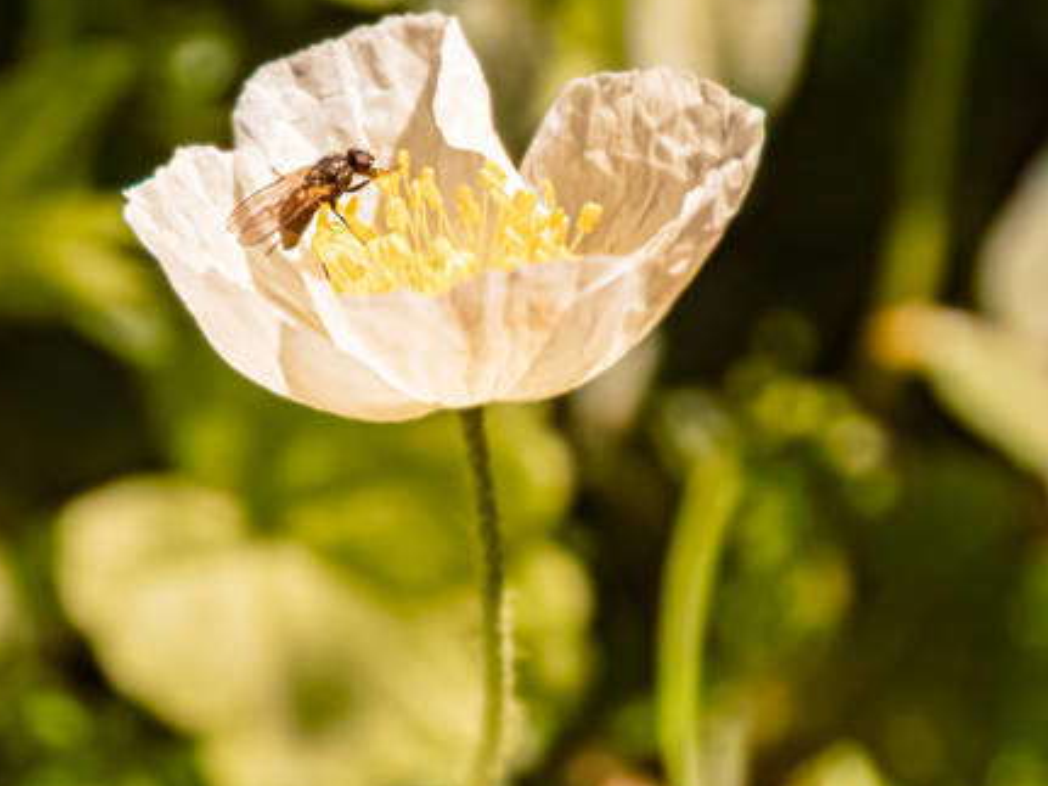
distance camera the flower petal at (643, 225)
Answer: 23.3 centimeters
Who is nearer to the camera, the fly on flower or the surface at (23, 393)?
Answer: the fly on flower
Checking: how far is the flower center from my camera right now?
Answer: 25.7 centimeters
